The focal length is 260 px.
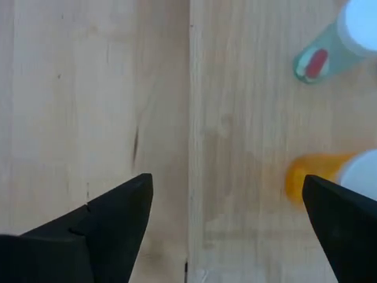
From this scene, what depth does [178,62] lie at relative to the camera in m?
0.208

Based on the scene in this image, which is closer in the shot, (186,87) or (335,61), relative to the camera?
(335,61)

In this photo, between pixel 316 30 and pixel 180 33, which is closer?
pixel 316 30

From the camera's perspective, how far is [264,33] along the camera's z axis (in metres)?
0.163

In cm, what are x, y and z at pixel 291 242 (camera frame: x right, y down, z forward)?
(6.7, 6.6, 16.0)

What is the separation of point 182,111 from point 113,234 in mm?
143

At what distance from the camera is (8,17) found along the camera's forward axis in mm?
212

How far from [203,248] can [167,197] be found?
56mm

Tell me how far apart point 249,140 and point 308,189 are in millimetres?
67

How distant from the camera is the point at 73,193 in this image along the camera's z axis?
207mm

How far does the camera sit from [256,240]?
0.528 feet

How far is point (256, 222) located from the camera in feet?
0.529

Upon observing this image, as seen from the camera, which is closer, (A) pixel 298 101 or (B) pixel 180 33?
(A) pixel 298 101

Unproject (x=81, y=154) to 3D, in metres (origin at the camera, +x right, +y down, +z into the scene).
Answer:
(-0.085, 0.010, 0.208)

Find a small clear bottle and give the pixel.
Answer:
(372,23)

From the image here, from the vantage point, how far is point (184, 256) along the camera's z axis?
20.5 cm

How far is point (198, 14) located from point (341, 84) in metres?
0.104

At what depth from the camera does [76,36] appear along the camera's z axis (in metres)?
0.210
